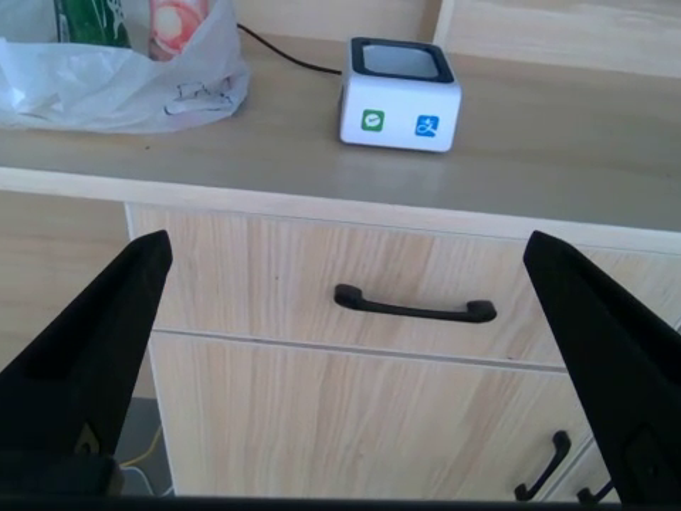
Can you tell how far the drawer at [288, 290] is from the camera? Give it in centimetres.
36.9 cm

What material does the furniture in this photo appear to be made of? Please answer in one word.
Wood

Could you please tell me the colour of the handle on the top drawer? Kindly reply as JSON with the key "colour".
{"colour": "black"}

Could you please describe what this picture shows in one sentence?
Two black gripper fingers reach towards a light wooden cabinet with black handles, and on top of it are a translucent plastic bag with items inside and a small white box-shaped device with a green and a blue logo.

